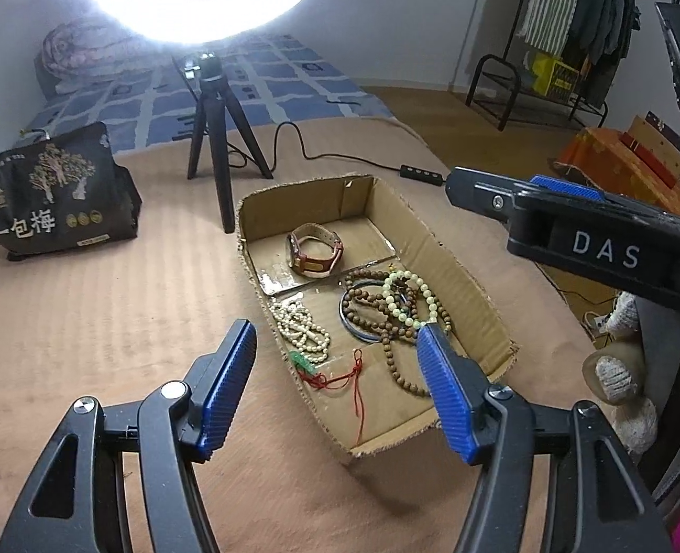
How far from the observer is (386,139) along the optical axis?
545 mm

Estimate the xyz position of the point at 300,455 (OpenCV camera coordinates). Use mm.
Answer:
(-29, 140, 223)

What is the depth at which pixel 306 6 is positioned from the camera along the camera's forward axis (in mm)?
1119

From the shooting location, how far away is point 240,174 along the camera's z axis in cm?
42.5

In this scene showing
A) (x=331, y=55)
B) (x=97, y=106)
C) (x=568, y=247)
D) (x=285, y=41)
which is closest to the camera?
(x=568, y=247)

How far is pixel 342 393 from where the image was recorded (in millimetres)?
253

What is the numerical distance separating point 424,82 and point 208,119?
1869 millimetres

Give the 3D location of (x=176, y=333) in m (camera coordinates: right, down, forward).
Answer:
(-0.150, 0.055, 0.270)

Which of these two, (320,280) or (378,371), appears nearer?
(378,371)

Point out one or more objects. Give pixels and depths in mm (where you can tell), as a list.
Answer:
- black tripod (218,145): 312 mm
- shallow cardboard box (459,276): 286 mm
- pale green bead bracelet (412,297)
- white bead strand (302,334)
- green pendant (305,365)
- long brown bead strand (388,339)

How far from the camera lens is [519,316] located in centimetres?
33.5

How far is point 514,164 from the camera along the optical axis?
1.271m

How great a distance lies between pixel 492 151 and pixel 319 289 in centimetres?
137.8

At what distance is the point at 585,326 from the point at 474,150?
920mm

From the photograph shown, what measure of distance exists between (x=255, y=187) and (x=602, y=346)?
3.062 feet

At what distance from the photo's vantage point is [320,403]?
245 millimetres

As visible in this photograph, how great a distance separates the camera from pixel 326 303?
30.8 cm

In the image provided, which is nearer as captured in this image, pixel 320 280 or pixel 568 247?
pixel 568 247
